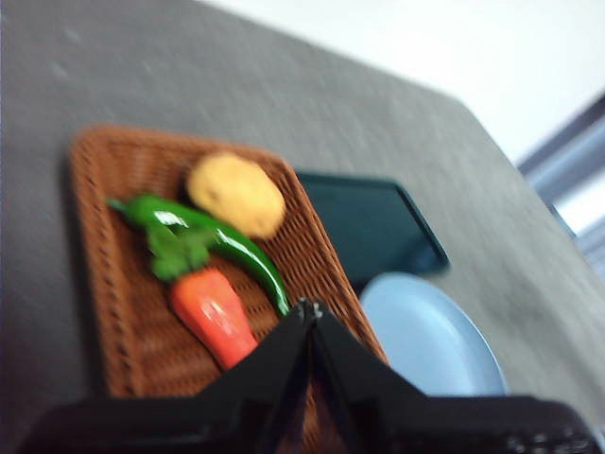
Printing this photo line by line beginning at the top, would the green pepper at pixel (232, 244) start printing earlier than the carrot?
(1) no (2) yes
2
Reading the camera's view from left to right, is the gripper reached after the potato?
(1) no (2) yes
2
